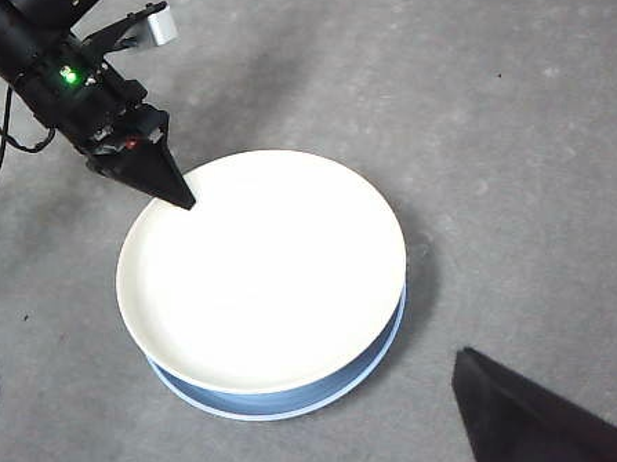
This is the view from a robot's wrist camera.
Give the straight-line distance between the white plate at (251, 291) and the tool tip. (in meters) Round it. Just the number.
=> 0.32
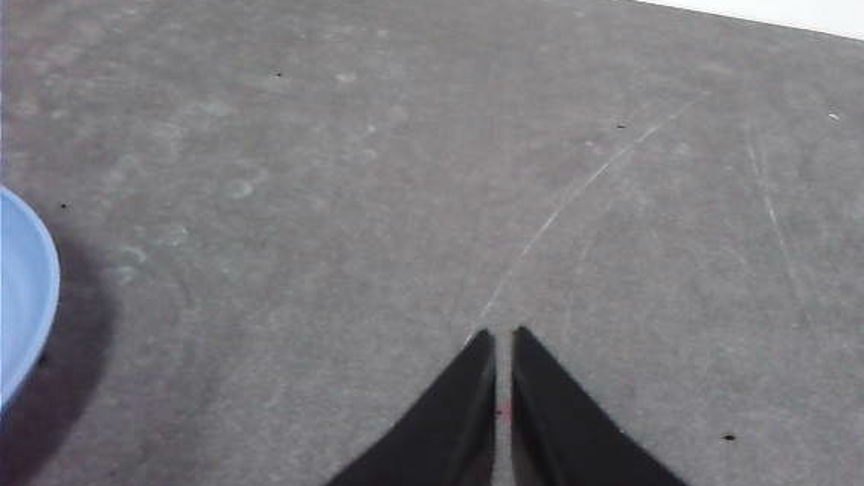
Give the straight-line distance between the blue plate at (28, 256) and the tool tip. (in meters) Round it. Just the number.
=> 0.21
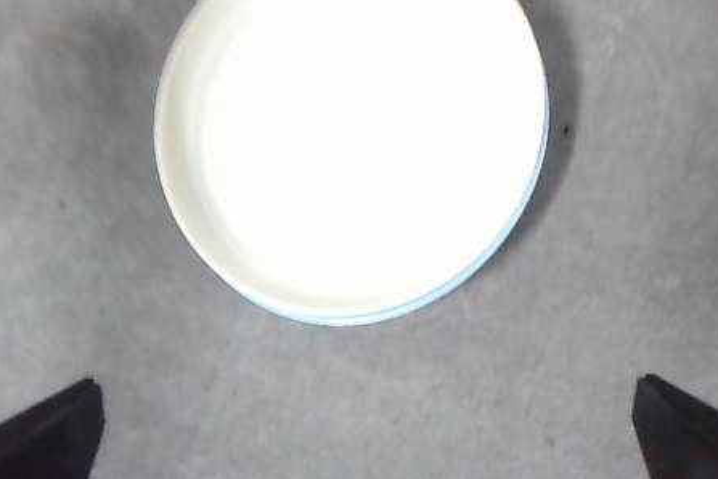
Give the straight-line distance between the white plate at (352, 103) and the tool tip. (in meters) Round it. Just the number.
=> 0.28
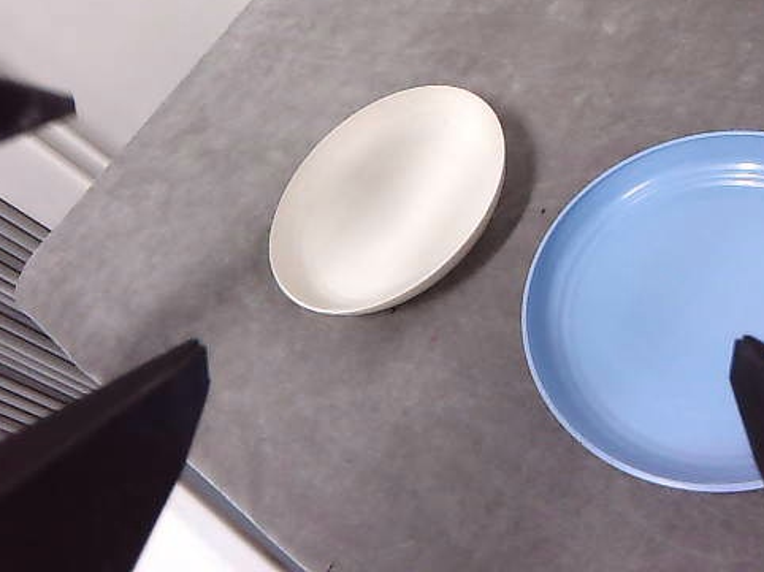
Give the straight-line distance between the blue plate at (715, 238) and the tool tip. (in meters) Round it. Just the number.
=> 0.31
